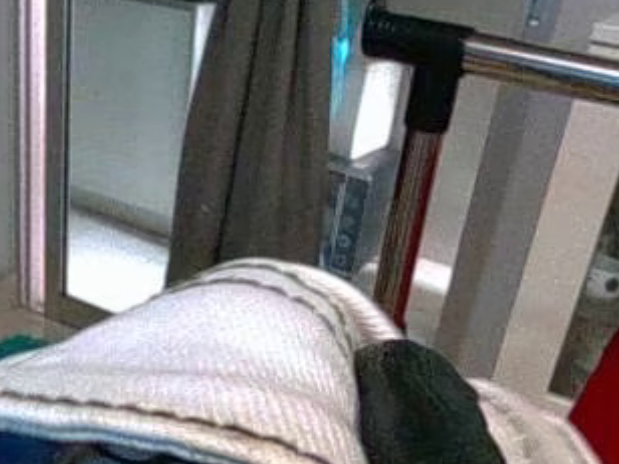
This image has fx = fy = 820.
How far away from the viewer does the surface at column 517, row 73 sit?
38.3 centimetres
In this picture, how far from the camera is the surface at column 274, row 69?
114.7 centimetres
Based on this photo, what's the distance between the surface at column 517, row 73 and the surface at column 475, row 428?
33.4 centimetres
From where the camera sits, does the surface at column 258, row 27 lie nearer than the surface at column 597, row 141? (Y/N)
N
